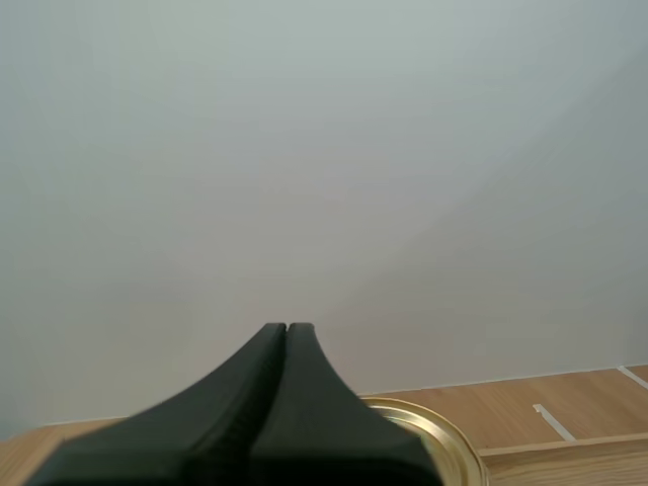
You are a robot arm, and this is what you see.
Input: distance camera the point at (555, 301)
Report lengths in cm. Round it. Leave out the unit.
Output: 53
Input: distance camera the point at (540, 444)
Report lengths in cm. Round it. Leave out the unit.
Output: 39
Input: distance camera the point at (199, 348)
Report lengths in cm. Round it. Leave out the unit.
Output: 50
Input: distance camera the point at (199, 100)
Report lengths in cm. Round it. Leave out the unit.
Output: 43
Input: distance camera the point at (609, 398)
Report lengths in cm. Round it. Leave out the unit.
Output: 50
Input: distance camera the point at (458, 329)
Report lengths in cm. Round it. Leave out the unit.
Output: 53
